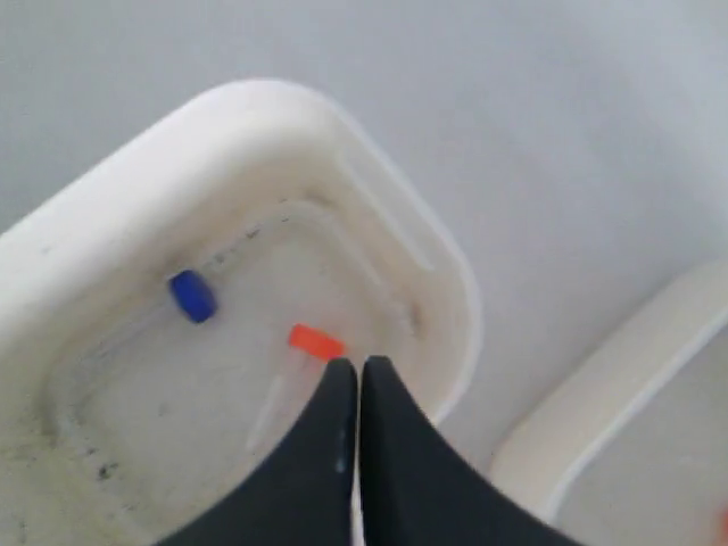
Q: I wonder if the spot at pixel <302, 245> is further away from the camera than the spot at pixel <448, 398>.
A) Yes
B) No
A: A
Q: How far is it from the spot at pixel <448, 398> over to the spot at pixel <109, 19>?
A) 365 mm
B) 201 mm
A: A
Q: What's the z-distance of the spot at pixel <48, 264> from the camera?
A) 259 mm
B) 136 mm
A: A
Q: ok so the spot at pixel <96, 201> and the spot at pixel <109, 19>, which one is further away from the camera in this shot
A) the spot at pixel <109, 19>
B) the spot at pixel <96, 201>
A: A
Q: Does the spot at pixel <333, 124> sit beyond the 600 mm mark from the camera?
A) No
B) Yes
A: A
